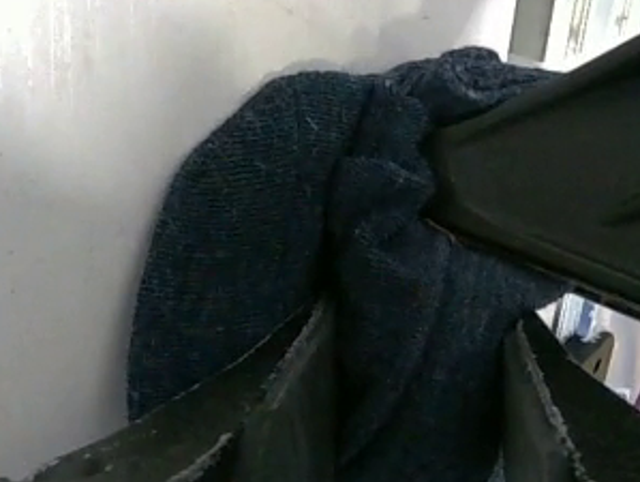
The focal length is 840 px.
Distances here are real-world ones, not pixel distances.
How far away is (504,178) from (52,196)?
6.5 centimetres

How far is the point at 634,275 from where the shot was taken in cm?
12.0

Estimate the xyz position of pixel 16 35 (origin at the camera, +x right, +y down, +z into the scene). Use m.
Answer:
(-0.032, -0.022, 0.094)

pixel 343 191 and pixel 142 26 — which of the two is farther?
pixel 343 191

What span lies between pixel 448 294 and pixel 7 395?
0.061 m

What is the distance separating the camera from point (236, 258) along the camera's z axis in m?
0.122

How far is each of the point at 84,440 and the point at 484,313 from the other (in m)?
0.060

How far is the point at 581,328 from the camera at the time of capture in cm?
28.2

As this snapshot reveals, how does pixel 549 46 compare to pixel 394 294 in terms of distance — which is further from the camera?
pixel 549 46

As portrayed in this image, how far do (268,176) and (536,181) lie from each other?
0.041 meters

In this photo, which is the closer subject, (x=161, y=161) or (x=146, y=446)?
(x=146, y=446)

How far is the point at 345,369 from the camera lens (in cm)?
13.3

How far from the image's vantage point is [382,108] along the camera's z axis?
0.426 ft

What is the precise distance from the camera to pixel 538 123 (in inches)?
5.07

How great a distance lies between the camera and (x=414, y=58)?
0.153m

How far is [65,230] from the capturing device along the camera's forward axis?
0.109 meters

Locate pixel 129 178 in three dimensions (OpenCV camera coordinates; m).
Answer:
(-0.024, -0.008, 0.114)

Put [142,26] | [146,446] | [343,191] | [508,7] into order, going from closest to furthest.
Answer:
1. [146,446]
2. [142,26]
3. [343,191]
4. [508,7]

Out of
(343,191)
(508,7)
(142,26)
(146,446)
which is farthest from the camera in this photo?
(508,7)

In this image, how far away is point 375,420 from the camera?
0.130 meters

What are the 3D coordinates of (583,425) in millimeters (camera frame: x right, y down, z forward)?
(28, 19, 86)

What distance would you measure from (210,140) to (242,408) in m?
0.041

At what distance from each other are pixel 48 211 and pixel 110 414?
35 mm
